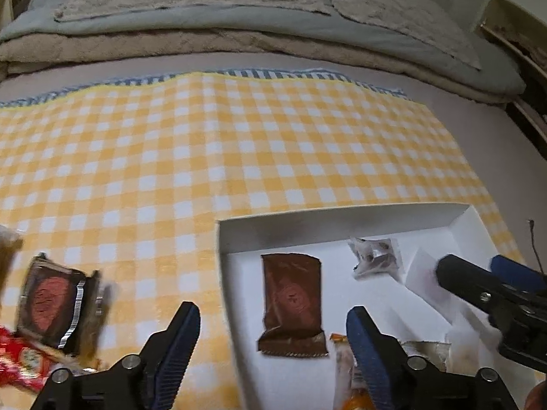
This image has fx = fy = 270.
The brown packet at [292, 305] has a width of 4.3cm.
The scene depth at the white box is 25.8cm.
Going straight from the dark red-centred packet at [50, 305] to the brown packet at [292, 305] covers 18.2cm.
The scene depth at the brown packet at [292, 305] is 19.5cm.
